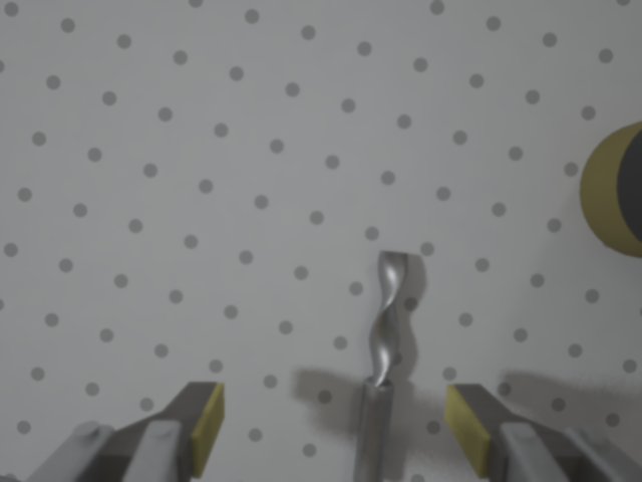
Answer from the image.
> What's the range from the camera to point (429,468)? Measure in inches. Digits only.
4.8
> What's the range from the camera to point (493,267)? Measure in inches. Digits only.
4.7
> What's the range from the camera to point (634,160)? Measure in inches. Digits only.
3.9
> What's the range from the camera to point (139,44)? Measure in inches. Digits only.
4.6
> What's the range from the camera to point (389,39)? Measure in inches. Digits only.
4.6
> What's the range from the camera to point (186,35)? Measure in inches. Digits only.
4.6
